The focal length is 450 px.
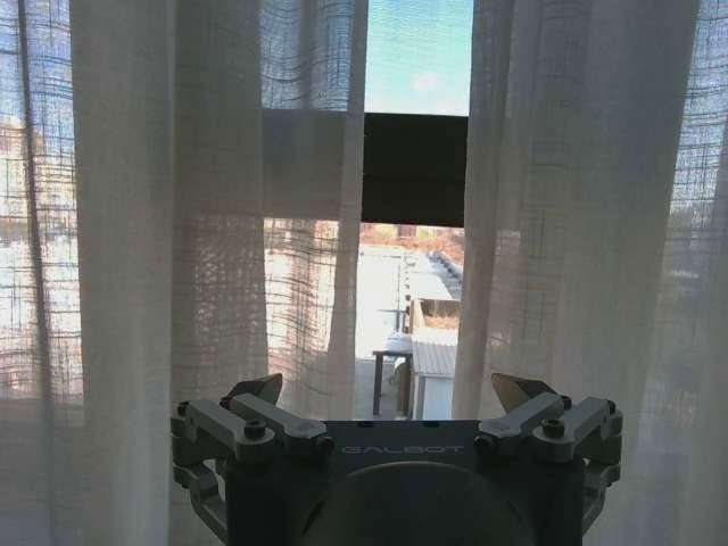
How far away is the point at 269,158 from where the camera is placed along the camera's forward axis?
16.47 inches

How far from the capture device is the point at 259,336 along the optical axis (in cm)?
43.0

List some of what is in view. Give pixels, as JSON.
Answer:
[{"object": "dark horizontal window frame bar", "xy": [415, 168]}]

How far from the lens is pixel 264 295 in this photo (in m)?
0.426

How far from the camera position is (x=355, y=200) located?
40.9cm

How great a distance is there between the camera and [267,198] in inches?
16.48
